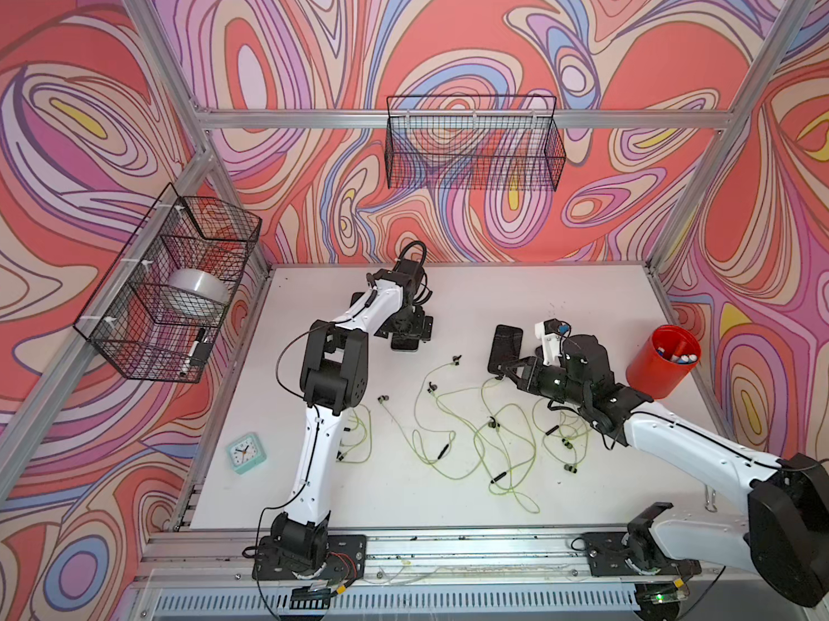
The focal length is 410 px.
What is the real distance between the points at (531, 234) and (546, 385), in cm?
58.2
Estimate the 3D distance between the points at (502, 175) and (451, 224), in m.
0.206
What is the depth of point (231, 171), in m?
1.011
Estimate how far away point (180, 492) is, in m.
0.872
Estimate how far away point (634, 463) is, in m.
0.860
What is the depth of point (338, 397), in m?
0.632
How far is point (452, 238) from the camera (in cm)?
120.2
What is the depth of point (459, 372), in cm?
99.9
